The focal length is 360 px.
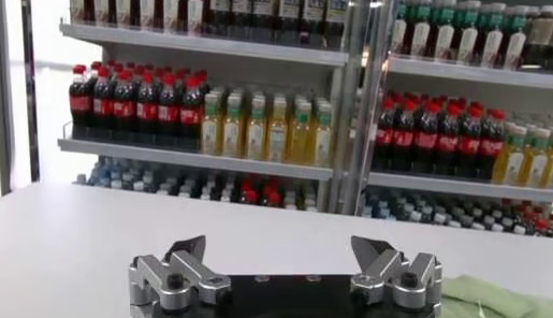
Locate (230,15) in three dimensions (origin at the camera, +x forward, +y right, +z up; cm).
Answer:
(108.3, -14.3, 44.2)

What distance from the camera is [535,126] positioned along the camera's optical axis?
1227 mm

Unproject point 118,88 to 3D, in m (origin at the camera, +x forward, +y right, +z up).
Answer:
(1.083, -0.495, 0.220)

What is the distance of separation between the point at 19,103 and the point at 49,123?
225 millimetres

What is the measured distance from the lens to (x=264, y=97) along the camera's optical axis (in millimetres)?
1167

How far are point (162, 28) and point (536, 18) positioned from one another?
1.150 meters

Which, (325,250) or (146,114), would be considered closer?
(325,250)

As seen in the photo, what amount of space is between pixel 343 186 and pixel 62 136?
91.9 cm

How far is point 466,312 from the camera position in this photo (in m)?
0.397

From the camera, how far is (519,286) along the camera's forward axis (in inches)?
18.51

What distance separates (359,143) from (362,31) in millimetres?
315

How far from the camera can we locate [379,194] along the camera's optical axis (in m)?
1.390

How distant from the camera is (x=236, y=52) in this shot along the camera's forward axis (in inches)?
42.03

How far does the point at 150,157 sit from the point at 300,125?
487mm

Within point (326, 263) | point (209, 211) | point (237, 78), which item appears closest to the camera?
point (326, 263)

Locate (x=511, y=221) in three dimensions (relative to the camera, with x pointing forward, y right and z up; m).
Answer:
(1.264, 0.814, -0.218)

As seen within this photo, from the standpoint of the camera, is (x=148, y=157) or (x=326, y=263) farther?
(x=148, y=157)

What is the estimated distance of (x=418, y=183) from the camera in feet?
3.768

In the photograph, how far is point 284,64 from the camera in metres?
1.406

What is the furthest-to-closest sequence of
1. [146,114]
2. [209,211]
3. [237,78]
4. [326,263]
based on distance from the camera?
[237,78] > [146,114] > [209,211] > [326,263]

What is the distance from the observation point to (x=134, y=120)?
1.116 meters

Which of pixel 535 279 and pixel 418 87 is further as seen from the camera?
pixel 418 87

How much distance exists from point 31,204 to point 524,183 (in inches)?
53.36
